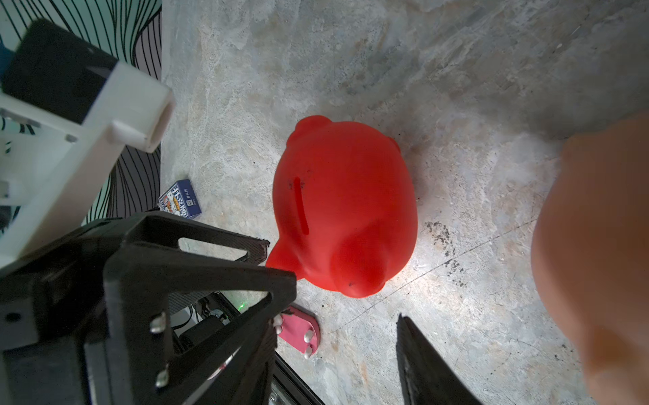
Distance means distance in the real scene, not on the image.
(1) What is the distance between the spot at pixel (306, 320) and the spot at pixel (457, 226), measured point to point?
Solution: Going straight from the spot at pixel (306, 320) to the spot at pixel (457, 226) covers 7.9 in.
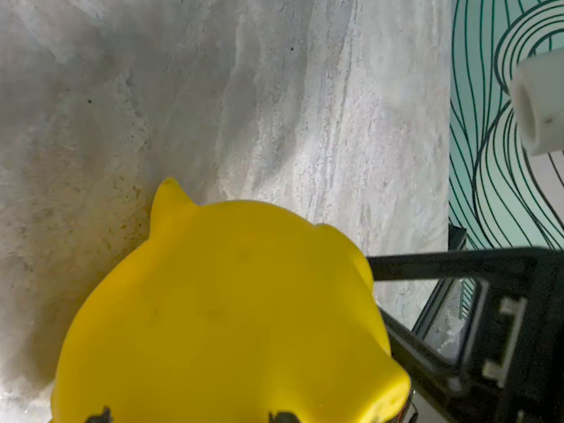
(2) What is the distance between the spot at pixel (532, 18) and the spot at pixel (548, 391), measured point to point?
Solution: Going straight from the spot at pixel (532, 18) to the spot at pixel (548, 391) covers 17.5 in.
